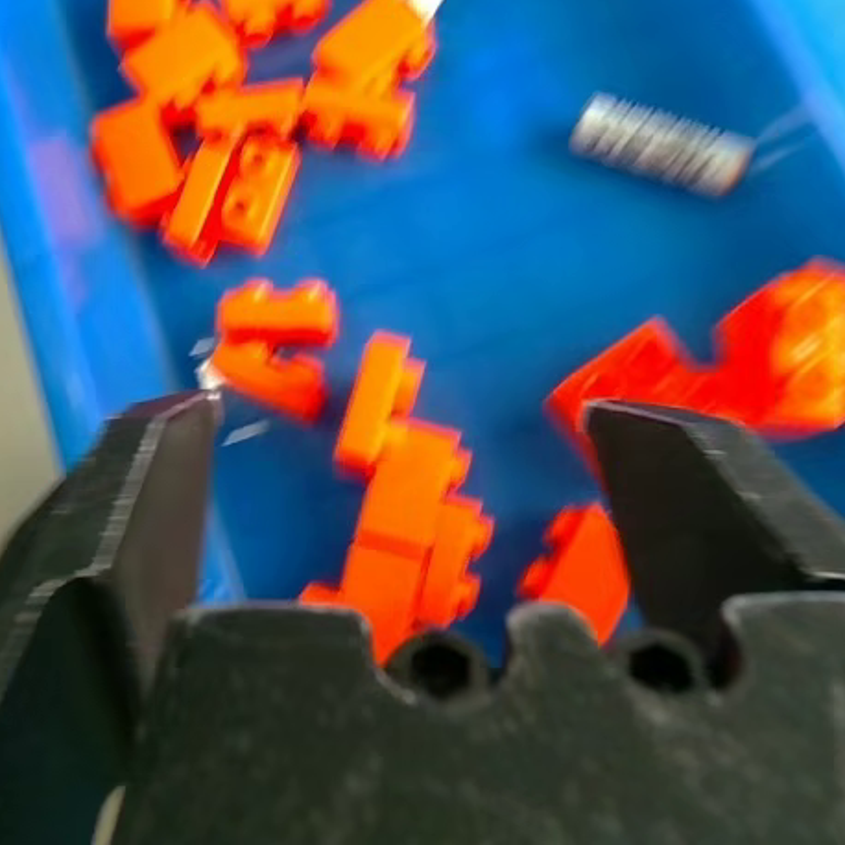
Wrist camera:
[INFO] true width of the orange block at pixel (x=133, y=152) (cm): 2.1
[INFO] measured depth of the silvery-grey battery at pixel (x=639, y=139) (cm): 19.9
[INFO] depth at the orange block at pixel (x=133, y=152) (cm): 19.8
